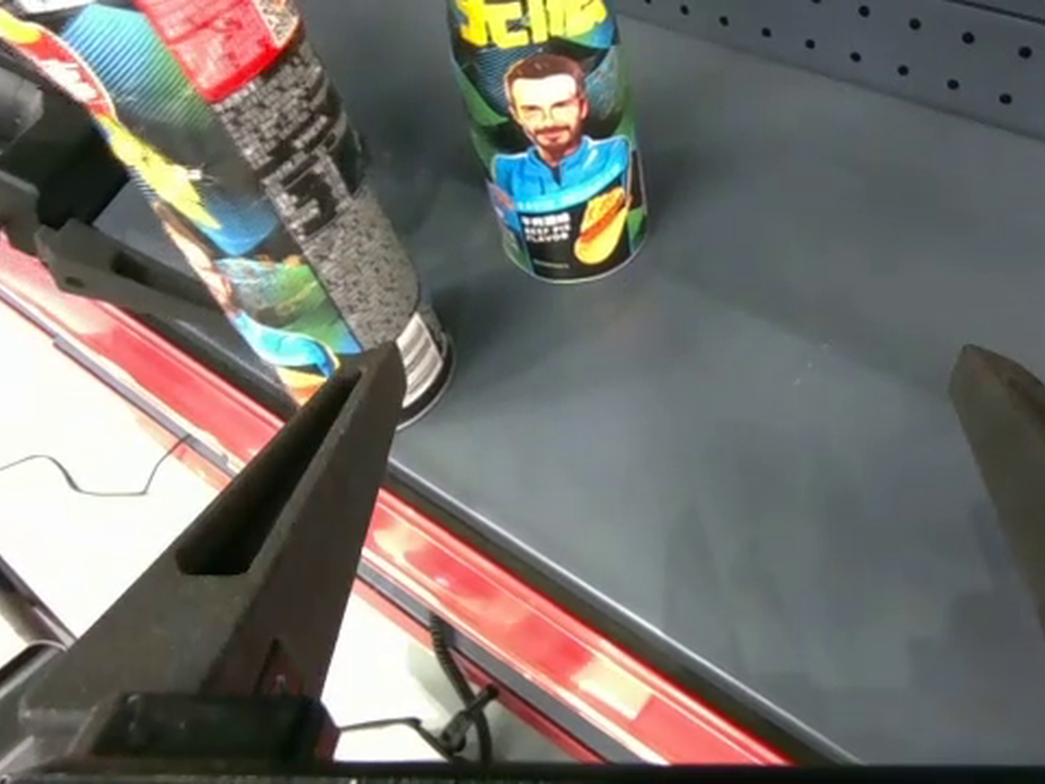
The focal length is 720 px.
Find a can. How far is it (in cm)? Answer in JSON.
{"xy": [538, 62], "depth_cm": 22.8}
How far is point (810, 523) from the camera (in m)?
0.225
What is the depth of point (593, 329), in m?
0.274
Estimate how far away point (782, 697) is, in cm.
19.7
